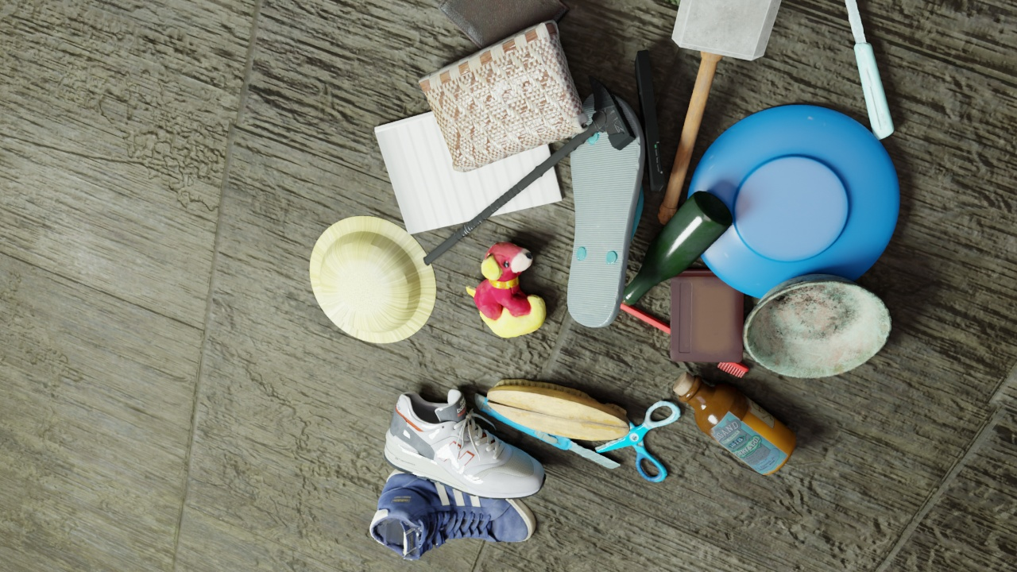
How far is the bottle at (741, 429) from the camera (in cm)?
91.0
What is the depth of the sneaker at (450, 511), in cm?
104.2
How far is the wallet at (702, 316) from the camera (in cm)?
88.8
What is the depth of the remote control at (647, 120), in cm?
79.7
